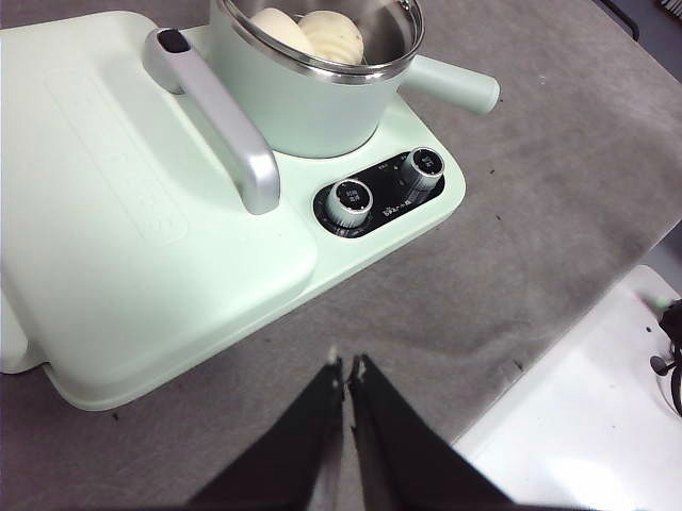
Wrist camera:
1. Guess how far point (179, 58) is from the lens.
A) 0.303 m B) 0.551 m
A
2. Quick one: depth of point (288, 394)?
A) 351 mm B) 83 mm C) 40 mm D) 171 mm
A
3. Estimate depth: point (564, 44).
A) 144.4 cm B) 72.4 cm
B
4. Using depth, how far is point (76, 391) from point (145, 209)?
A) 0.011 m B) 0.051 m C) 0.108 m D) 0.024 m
C
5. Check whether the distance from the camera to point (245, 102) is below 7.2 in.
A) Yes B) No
B
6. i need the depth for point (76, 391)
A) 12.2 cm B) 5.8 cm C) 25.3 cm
C
